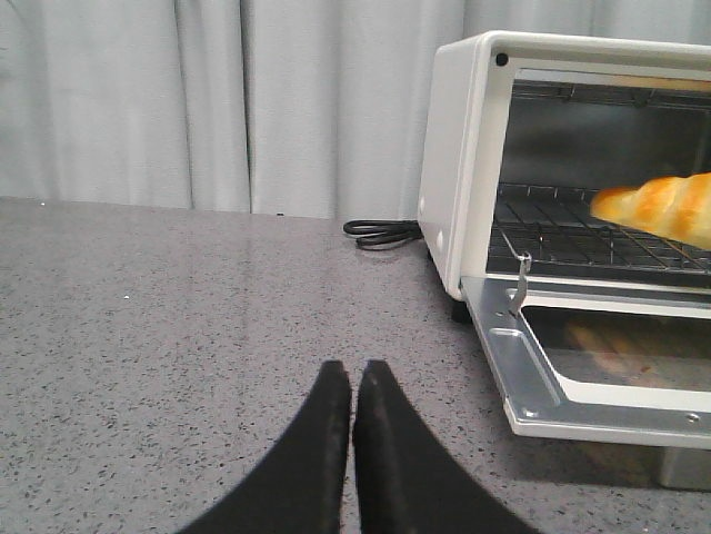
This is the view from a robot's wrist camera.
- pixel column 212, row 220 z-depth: 63.7 centimeters.
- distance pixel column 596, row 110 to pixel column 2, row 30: 64.4 centimeters.
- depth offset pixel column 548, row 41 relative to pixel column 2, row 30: -28.9 centimeters.
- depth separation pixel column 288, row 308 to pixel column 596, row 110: 10.6 centimeters.
